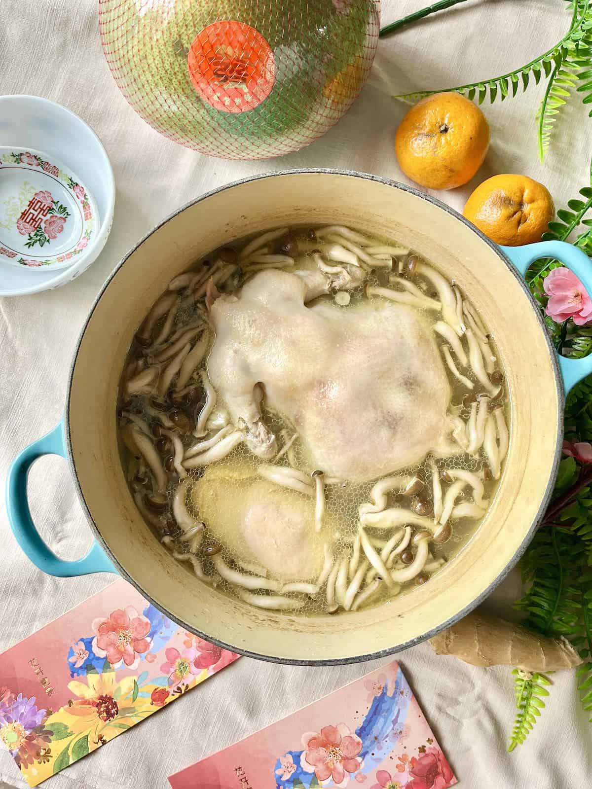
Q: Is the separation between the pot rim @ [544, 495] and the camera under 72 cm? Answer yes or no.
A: yes
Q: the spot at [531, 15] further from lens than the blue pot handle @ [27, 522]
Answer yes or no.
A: yes
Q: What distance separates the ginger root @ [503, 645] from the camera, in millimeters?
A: About 589 mm from the camera.
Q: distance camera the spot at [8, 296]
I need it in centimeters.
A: Depth: 60.9 cm.
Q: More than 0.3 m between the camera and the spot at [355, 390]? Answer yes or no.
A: yes
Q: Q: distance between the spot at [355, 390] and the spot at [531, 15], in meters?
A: Just about 0.284 m.
